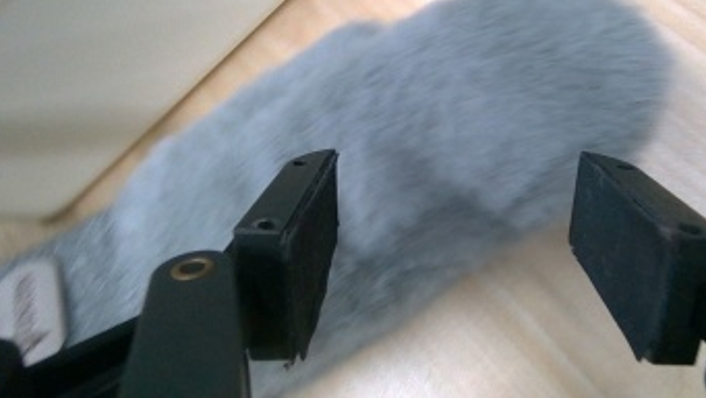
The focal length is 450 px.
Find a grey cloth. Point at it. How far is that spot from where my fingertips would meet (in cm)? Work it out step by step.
Where the fingertips would meet: pixel (447, 175), depth ≈ 11.2 cm
Grey cloth: pixel (458, 100), depth ≈ 14.0 cm
Ahead = object depth - fingertip depth = 14.0 - 11.2 = 2.8 cm
Right of the fingertips ≈ 0.6 cm
Down from the fingertips ≈ -2.2 cm
Distance = sqrt(ahead^2 + right^2 + down^2) = sqrt(2.8^2 + 0.6^2 + (-2.2)^2) = 3.6 cm
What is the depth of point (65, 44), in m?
0.162
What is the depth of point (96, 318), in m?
0.114
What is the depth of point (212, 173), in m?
0.142
